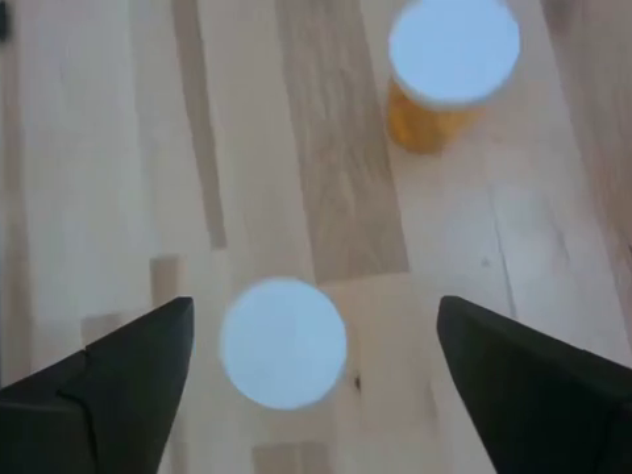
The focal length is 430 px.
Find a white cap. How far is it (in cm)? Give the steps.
Location: (454, 37)
Edges: (390, 53), (519, 53)
Apparent span = 519 - 390 = 129 px
Real span ~ 4.4 cm
Depth = focal length * real span / apparent span = 430 * 4.4 / 129 = 14.7 cm
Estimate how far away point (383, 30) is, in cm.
22.8
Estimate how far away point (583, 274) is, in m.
0.20
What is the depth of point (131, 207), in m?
0.24
